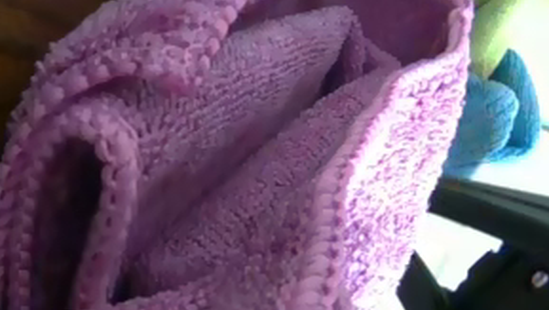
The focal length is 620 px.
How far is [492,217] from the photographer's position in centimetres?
20.1

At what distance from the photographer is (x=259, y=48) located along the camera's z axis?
0.091 meters

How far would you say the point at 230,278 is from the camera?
0.070m

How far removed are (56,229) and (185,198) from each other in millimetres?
19

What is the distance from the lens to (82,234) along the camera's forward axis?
2.95 inches

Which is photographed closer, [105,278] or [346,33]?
[105,278]

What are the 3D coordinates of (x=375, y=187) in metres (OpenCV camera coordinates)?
(0.013, 0.004, 0.085)

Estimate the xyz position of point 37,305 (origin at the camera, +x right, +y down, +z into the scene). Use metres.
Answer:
(-0.029, 0.018, 0.071)

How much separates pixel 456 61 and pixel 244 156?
1.43 inches

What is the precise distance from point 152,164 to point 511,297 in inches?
6.40

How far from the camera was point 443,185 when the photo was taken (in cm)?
20.8

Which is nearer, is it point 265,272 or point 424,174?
point 265,272

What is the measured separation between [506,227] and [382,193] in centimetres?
12.8

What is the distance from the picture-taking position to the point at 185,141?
0.080 metres

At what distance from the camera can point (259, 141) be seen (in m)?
0.093

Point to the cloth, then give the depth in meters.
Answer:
(211,229), 0.082 meters

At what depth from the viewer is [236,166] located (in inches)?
3.54
